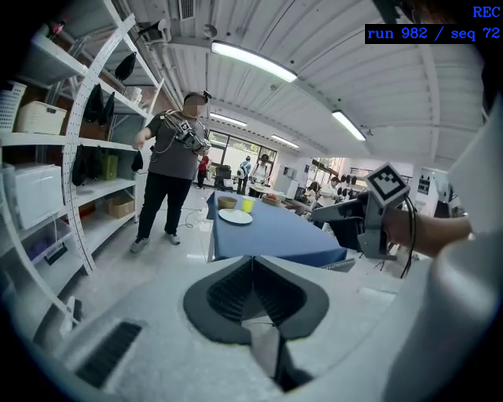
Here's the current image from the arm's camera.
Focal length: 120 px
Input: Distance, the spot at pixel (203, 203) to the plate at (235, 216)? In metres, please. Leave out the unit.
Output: 2.62
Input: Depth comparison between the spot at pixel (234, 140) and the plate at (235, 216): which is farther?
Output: spot at pixel (234, 140)
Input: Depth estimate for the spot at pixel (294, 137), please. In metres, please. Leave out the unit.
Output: 3.71
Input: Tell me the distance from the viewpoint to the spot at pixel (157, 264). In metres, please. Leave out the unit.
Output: 0.87
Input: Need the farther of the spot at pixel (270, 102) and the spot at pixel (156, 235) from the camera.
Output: spot at pixel (270, 102)
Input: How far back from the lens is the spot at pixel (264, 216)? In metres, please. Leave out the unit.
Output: 0.64
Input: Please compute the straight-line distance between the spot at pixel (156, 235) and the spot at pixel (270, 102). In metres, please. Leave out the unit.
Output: 3.51
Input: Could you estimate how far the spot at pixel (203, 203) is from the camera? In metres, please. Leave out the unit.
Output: 2.87
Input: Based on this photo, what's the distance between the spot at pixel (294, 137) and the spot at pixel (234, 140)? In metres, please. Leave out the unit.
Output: 2.59
